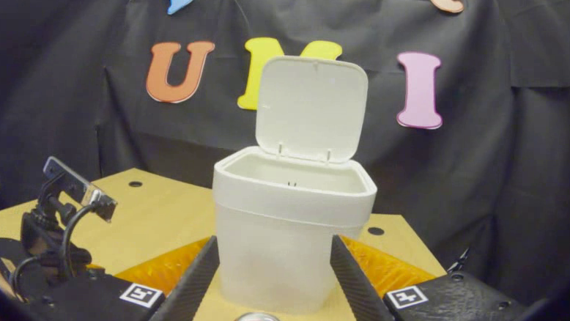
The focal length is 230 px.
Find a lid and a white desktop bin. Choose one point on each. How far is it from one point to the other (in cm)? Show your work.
Lid: at (313, 89), depth ≈ 40.4 cm
White desktop bin: at (294, 191), depth ≈ 24.3 cm
Difference in the image plane ≈ 17.0 cm
Depth difference = 40.4 − 24.3 = 16.1 cm
Straight-line distance = √(difference in the image plane² + depth difference²) = √(17.0² + 16.1²) = 23.4 cm
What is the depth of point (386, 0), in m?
0.699
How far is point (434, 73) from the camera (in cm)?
66.3
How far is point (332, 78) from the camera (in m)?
0.393
